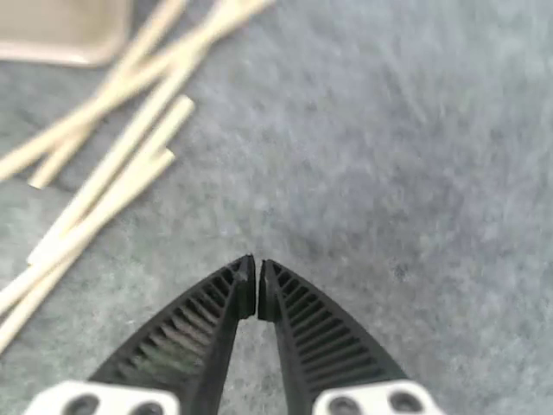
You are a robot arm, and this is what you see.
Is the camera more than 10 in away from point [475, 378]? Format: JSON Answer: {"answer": false}
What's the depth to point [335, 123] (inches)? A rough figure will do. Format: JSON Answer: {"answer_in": 7}
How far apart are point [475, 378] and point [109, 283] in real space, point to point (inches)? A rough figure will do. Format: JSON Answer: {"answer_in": 6}
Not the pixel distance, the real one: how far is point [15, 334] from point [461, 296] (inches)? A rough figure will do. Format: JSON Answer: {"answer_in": 7}
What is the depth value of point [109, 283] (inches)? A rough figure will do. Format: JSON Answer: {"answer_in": 6}
